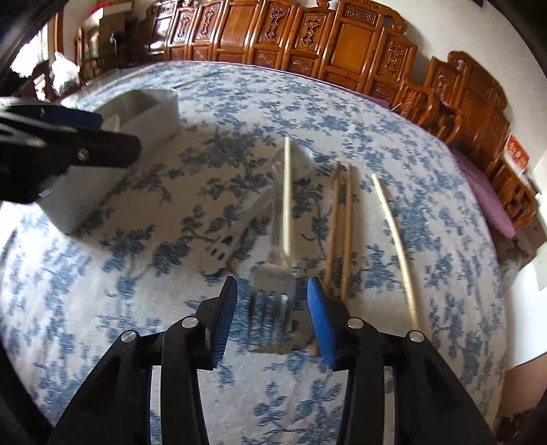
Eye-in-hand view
Checking: how far is the spot at [300, 164] from my camera right now? (Unit: millimetres) No need to be exact.
Maybe 205 millimetres.
Checking: how far is the spot at [263, 306] from my camera right now? (Unit: millimetres) No need to be exact.
Maybe 127 millimetres.
Checking: how far is the spot at [357, 320] from my camera right now? (Unit: millimetres) No need to be exact.
Maybe 77 millimetres.
Checking: how far is the spot at [216, 64] from my camera right now? (Unit: millimetres) No need to be exact.
Maybe 495 millimetres.
Checking: how far is the spot at [315, 265] from my camera right now? (Unit: millimetres) No need to be exact.
Maybe 154 millimetres.
Checking: how far is the spot at [405, 315] from my camera right now? (Unit: millimetres) No need to be exact.
Maybe 137 millimetres.
How far apart are the spot at [263, 306] and the spot at [392, 289] in real space, point to point? (Unit: millimetres) No need to be exact.
It's about 109 millimetres.
